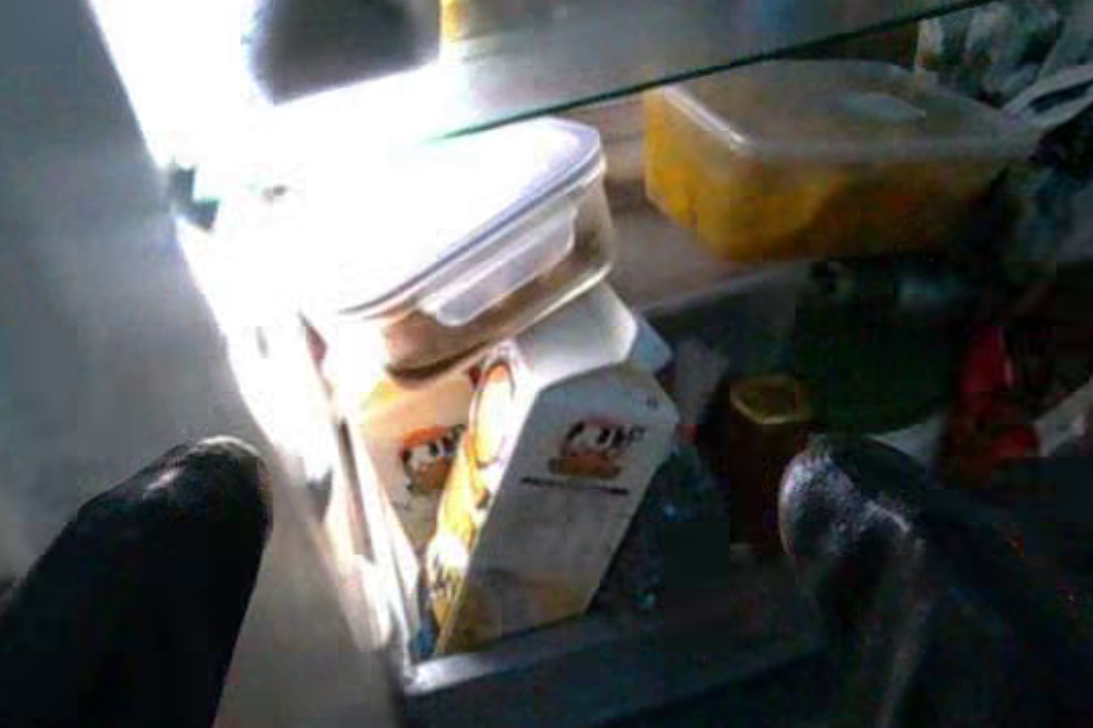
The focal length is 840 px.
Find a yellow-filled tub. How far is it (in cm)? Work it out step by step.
Location: (816, 149)
Edges: (644, 171), (1034, 141)
Apparent span = sqrt((1034 - 644)^2 + (171 - 141)^2) = 391 px
Physical span: about 17.6 cm
Distance from the camera = focal length * physical span / apparent span = 840 * 17.6 / 391 = 37.8 cm
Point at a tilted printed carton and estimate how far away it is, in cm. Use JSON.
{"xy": [541, 474], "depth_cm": 36.2}
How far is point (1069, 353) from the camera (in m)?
0.412
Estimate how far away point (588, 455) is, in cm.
36.0
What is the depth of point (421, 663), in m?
0.412
